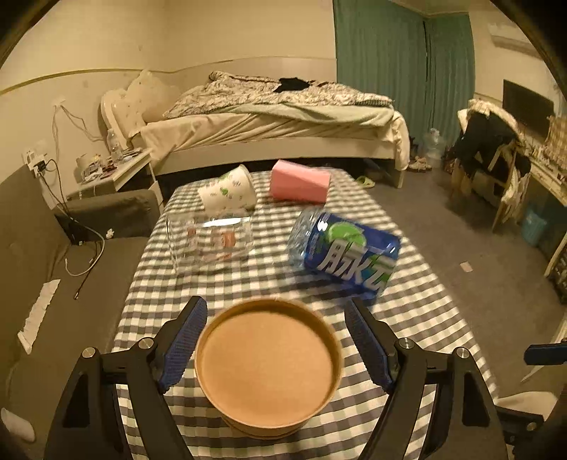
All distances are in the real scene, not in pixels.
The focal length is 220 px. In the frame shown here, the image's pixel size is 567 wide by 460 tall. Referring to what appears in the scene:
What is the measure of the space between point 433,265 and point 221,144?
140.9 centimetres

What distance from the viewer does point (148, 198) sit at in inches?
25.68

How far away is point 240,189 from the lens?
32.0 cm

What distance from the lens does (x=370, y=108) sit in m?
1.141

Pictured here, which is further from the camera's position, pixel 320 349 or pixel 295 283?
pixel 295 283

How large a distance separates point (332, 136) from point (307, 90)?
0.663 meters

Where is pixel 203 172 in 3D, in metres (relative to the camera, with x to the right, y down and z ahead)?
(-0.562, -0.548, 1.574)

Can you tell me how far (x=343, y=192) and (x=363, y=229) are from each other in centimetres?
21.8

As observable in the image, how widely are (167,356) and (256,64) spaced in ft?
9.709

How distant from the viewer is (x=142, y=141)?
1.153 meters

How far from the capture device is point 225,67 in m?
1.979

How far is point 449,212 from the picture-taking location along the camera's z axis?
1.272 meters

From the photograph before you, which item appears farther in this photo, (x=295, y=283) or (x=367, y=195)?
(x=367, y=195)

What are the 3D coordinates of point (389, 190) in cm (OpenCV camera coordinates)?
(89.8, -40.8, 151.2)

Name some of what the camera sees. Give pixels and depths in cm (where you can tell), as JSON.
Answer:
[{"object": "brown paper cup", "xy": [268, 368], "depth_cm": 9.6}, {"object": "blue-labelled bottle", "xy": [346, 253], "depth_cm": 19.8}, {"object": "white printed paper cup", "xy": [229, 193], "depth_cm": 31.7}, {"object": "clear glass", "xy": [209, 241]}, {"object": "checked tablecloth", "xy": [408, 311], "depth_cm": 19.7}, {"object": "sofa", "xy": [53, 269]}]

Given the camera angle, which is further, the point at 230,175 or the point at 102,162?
the point at 102,162

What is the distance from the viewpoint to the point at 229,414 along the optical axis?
7.5 centimetres

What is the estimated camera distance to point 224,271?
25.8cm
